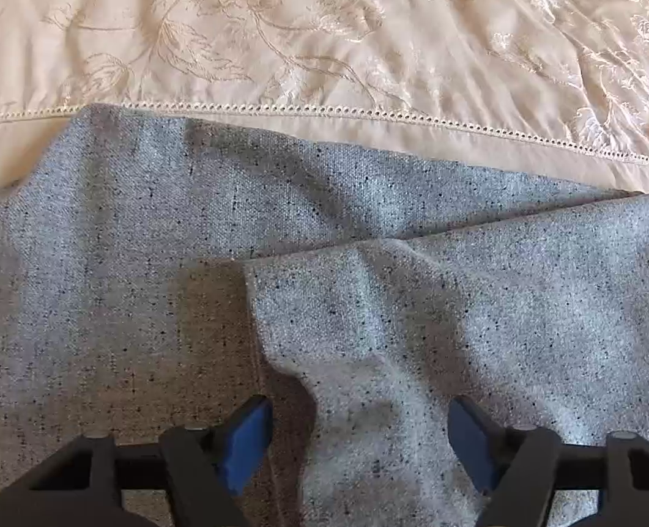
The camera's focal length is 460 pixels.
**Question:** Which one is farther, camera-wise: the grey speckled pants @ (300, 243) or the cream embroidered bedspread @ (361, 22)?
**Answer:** The cream embroidered bedspread

